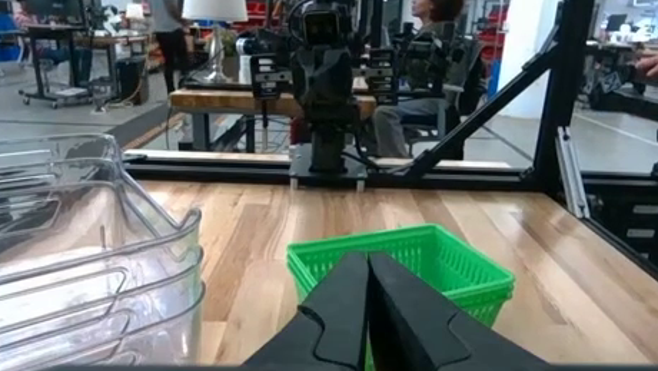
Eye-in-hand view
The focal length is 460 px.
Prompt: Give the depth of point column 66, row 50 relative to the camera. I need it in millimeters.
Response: roughly 4691 millimeters

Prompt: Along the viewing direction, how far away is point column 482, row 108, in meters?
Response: roughly 0.721 meters

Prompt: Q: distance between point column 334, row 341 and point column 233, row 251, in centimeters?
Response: roughly 48.9 centimeters

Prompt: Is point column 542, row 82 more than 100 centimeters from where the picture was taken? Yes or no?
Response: no

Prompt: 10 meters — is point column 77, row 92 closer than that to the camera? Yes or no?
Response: yes

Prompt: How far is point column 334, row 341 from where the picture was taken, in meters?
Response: roughly 0.063 meters

